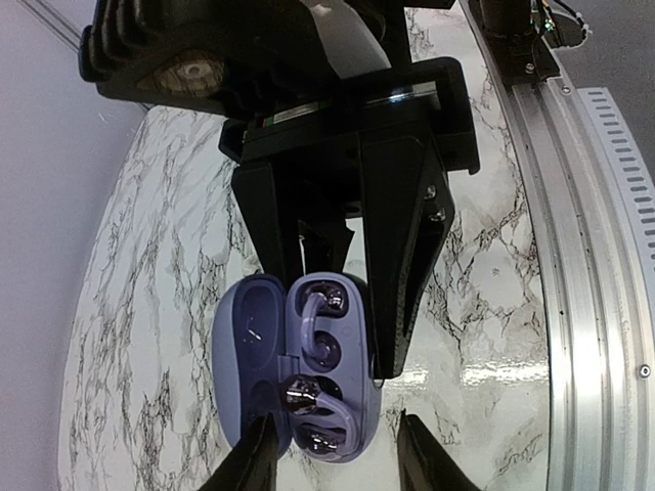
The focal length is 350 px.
Do you think the point at column 293, row 299 or the point at column 231, row 261 is closer to the camera?
point at column 293, row 299
Do you think the point at column 392, row 248 or the point at column 89, row 326 is closer to the camera?
point at column 392, row 248
Do you think the point at column 63, row 65 or the point at column 256, row 192 is closer to the camera?
point at column 256, row 192
Between the point at column 256, row 192 and the point at column 293, row 299, what's the distance? Give it in cm. Roughly is fine.
4
How far do you reckon the point at column 63, row 65 is from the point at column 325, row 142? Give it in cm. Roughly is fine.
80
